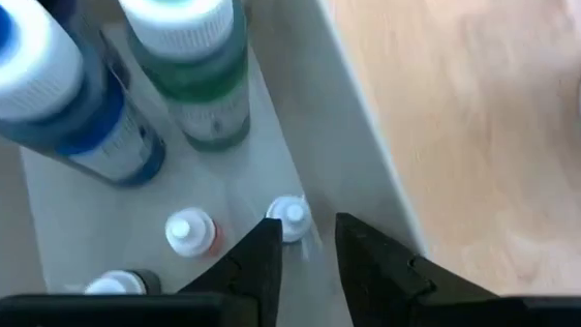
From the lens, the green-capped bottle at pixel <194, 53> is about 3.4 inches away.
Comparing the point at <378, 29> with the point at <109, 236>, the object at greater depth is the point at <378, 29>.
The distance from the camera to the point at <377, 59> is 7.6 inches.
The depth of the point at <331, 307> is 6.1 inches.
The distance from the point at <14, 2> to the green-capped bottle at pixel <194, 53> is 1.5 inches.
